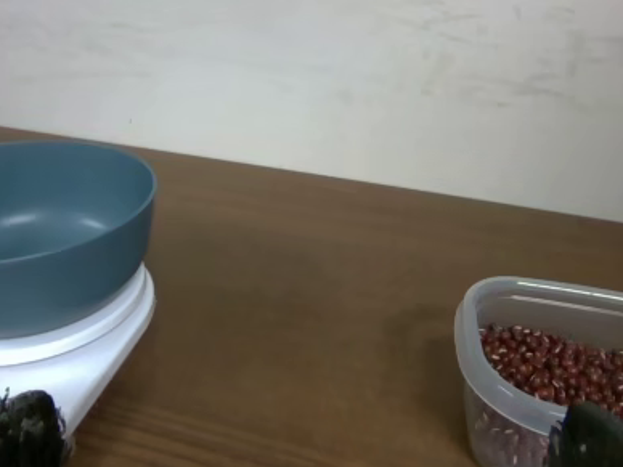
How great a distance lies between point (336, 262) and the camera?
0.466 meters

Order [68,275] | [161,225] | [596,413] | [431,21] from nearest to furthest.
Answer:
[596,413]
[68,275]
[161,225]
[431,21]

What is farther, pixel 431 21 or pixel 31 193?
pixel 431 21

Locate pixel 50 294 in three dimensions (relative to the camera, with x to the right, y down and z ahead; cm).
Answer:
(-13.7, 3.2, 27.3)

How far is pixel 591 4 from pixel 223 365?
47.3 centimetres

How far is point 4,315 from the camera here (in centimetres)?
27.0

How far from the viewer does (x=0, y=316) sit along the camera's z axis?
10.65 inches

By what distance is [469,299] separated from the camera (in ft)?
0.987

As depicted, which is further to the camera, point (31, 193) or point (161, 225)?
point (161, 225)

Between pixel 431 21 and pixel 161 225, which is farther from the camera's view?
pixel 431 21

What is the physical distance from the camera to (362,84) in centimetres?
57.5

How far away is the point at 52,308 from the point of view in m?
0.280

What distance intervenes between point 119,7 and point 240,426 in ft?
1.636

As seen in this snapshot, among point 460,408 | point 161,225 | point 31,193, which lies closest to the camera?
point 460,408

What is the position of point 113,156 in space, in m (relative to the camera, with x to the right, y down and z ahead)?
(-0.142, -0.055, 0.374)

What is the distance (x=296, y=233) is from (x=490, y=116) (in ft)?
0.826

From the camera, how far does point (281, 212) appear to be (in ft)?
1.781

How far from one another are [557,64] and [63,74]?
569mm

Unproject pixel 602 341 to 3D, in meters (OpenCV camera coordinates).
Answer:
(0.182, 0.067, 0.323)

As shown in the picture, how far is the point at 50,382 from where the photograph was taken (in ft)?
0.950

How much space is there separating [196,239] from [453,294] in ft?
0.765

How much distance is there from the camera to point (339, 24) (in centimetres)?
55.1

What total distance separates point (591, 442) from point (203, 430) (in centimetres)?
25.1
